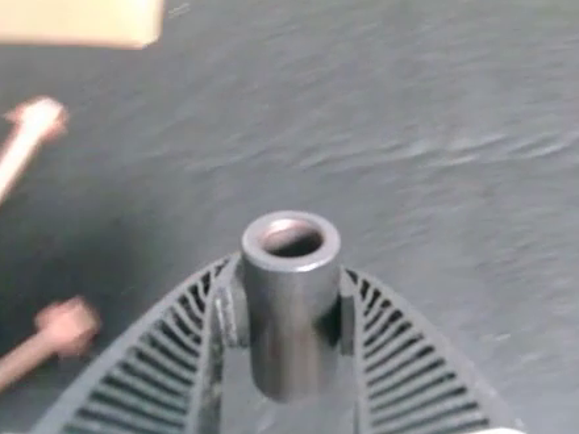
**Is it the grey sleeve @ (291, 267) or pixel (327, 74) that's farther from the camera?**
I think pixel (327, 74).

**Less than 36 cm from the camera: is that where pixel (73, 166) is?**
yes

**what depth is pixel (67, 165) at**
The depth is 25.6 cm.

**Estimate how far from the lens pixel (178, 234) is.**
Looks like 24.6 cm.

